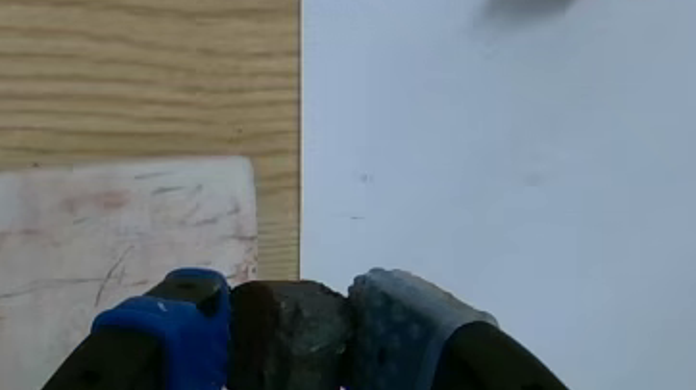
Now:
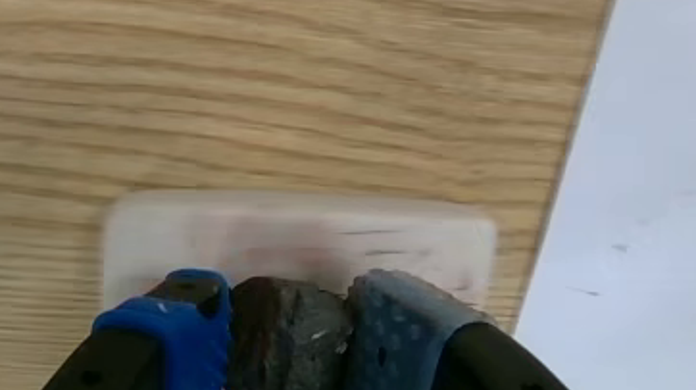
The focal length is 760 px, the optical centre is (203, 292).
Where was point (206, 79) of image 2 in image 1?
[24, 84]
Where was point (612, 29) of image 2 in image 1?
[306, 14]
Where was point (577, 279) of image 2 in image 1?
[339, 207]
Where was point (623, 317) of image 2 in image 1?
[385, 235]
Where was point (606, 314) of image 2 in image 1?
[370, 233]
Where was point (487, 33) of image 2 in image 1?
[219, 27]
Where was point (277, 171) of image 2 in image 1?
[90, 148]
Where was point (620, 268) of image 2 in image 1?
[368, 194]
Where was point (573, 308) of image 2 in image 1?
[343, 232]
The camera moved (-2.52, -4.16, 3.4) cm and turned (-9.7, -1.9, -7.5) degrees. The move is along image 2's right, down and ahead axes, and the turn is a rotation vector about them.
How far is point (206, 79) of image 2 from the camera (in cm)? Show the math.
Same point in image 1: (24, 84)
Lens distortion: small
With the camera's turn undone = (24, 84) rotated by (9.7, 1.9, 7.5) degrees = (78, -82)
Parallax in y = -82 - 79 = -161 px
Pixels from centre = -82 - 292 = -374 px
Depth = (focal length × move down - pixels from centre × move ahead) / parallax = (760 × (-4.16) - (-374) × 3.4) / (-161) = (-3161.6 - (-1271.6)) / (-161) = -1890 / (-161) = 11.7 cm
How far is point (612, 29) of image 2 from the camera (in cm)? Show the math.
Same point in image 1: (306, 14)
Lens distortion: small
With the camera's turn undone = (306, 14) rotated by (9.7, 1.9, 7.5) degrees = (389, -125)
Parallax in x = 389 - 612 = -223 px
Pixels from centre = 389 - 203 = 186 px
Depth = (focal length × move right - pixels from centre × move ahead) / parallax = (760 × (-2.52) - 186 × 3.4) / (-223) = (-1915.2 - 632.4) / (-223) = -2547.6 / (-223) = 11.4 cm
